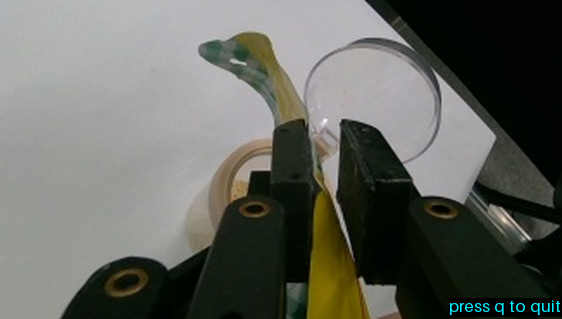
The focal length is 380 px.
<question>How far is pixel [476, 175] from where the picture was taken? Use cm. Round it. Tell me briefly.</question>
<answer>44 cm from the camera.</answer>
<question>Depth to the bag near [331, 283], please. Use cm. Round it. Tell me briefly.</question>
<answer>It's about 9 cm away.</answer>
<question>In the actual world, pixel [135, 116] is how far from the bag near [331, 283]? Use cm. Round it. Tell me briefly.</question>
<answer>Around 26 cm.</answer>
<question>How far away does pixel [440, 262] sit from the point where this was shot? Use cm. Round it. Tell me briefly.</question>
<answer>6 cm, roughly.</answer>
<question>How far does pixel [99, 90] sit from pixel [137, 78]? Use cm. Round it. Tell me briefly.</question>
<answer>3 cm</answer>
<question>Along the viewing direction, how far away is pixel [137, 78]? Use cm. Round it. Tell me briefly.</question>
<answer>I'd estimate 32 cm.</answer>
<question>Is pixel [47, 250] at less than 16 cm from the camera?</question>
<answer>no</answer>
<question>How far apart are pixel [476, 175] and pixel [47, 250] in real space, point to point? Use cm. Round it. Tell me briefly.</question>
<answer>The distance is about 44 cm.</answer>
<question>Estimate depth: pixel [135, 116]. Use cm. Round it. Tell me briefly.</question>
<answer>That's 31 cm.</answer>
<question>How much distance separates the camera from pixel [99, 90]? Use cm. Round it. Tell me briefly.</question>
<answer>Somewhere near 30 cm.</answer>
